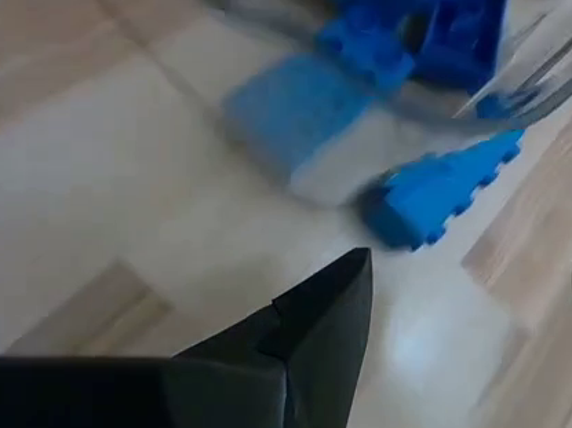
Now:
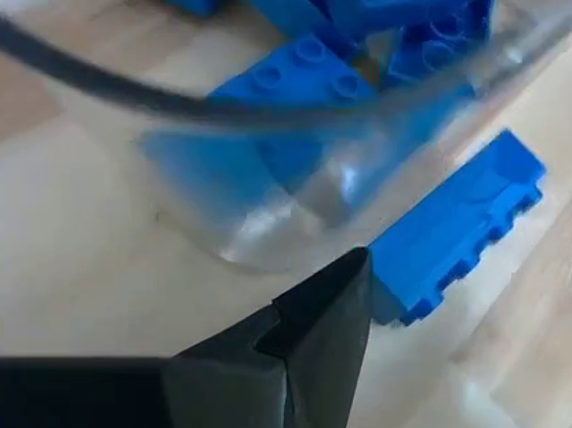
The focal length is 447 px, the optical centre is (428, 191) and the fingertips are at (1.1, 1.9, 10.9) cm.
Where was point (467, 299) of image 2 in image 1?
[468, 224]
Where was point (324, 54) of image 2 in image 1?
[376, 27]
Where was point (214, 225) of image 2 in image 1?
[277, 162]
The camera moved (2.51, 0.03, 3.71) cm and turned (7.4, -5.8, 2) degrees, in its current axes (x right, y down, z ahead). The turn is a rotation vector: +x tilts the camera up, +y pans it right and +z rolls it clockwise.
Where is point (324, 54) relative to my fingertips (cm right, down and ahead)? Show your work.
Same point in image 1: (376, 27)
Lens distortion: small
Corrected for the turn = (376, 27) rotated by (-7.4, 5.8, -2) degrees = (418, 92)
Disparity in x = 418 − 324 = 94 px
Pixels from centre = 418 − 428 = -10 px
Depth = (focal length × move right − pixels from centre × move ahead) ÷ disparity = (447 × 2.51 − (-10) × 3.71) ÷ 94 = (1121.97 − (-37.1)) ÷ 94 = 1159.07 ÷ 94 = 12.3 cm
Right of the camera = (x − centre x) × depth ÷ focal length = (324 − 428) × 12.3 ÷ 447 = -2.9 cm
Down from the camera = (y − centre y) × depth ÷ focal length = (54 − 191) × 12.3 ÷ 447 = -3.8 cm
From the fingertips = (right, down, depth) − fingertips = (-2.9, -3.8, 12.3) − (1.1, 1.9, 10.9) = (-4.0, -5.7, 1.4) cm
Between the fingers? no
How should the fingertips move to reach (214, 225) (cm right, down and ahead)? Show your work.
Same point in image 1: (277, 162)
Lens distortion: small
Corrected for the turn = (277, 162) rotated by (-7.4, 5.8, -2) degrees = (326, 224)
Disparity in x = 326 − 214 = 112 px
Pixels from centre = 326 − 428 = -102 px
Depth = (focal length × move right − pixels from centre × move ahead) ÷ disparity = (447 × 2.51 − (-102) × 3.71) ÷ 112 = (1121.97 − (-378.42)) ÷ 112 = 1500.39 ÷ 112 = 13.4 cm
Right of the camera = (x − centre x) × depth ÷ focal length = (214 − 428) × 13.4 ÷ 447 = -6.4 cm
Down from the camera = (y − centre y) × depth ÷ focal length = (225 − 191) × 13.4 ÷ 447 = 1.0 cm
From the fingertips = (right, down, depth) − fingertips = (-6.4, 1.0, 13.4) − (1.1, 1.9, 10.9) = (-7.5, -0.9, 2.5) cm
Between the fingers? no
